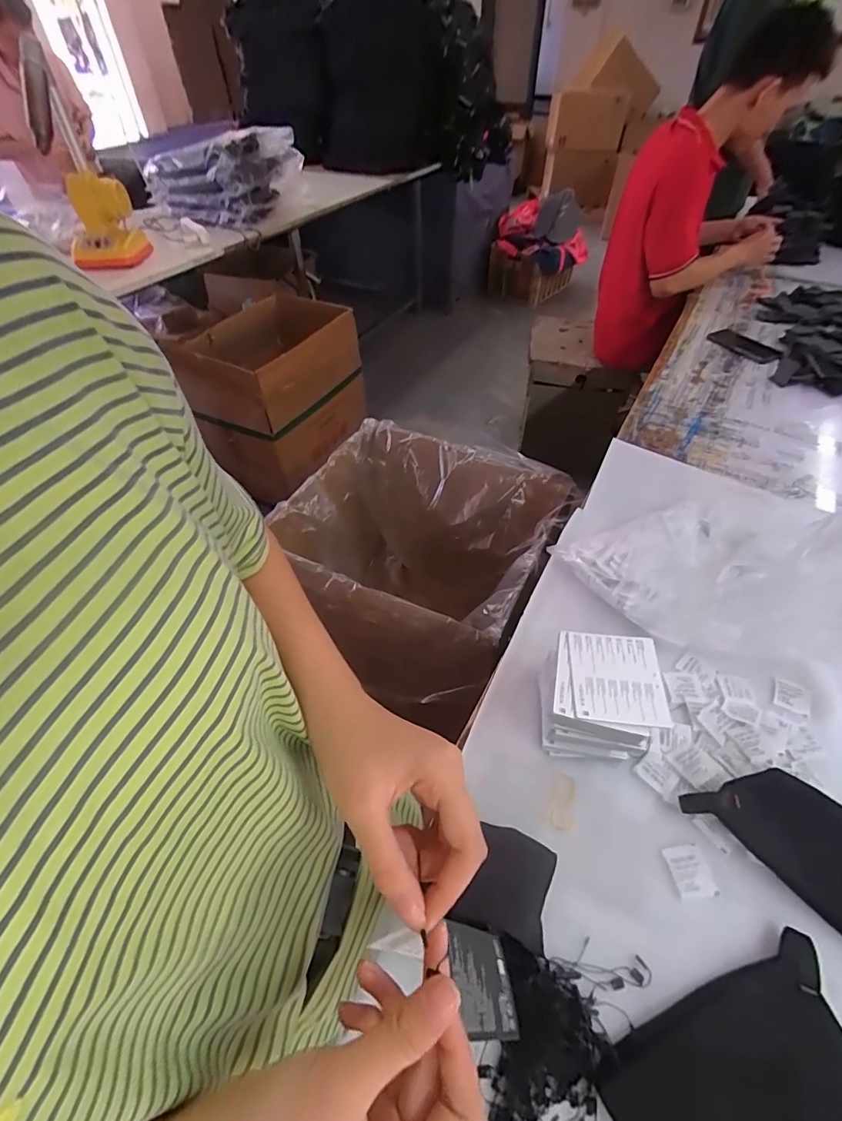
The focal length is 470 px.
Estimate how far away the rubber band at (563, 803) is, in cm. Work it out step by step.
Edges: (565, 775), (560, 831)
Physical span ≈ 5.9 cm
Span in the image = √((565 − 560)² + (831 − 775)²) = 56 px
Distance from the camera = focal length × physical span ÷ span in the image = 470 × 5.9 ÷ 56 = 49.5 cm
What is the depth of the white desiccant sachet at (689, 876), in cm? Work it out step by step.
Edges: (678, 845), (701, 900)
Physical span ≈ 5.7 cm
Span in the image = √((701 − 678)² + (900 − 845)²) = 60 px
Distance from the camera = focal length × physical span ÷ span in the image = 470 × 5.7 ÷ 60 = 44.6 cm
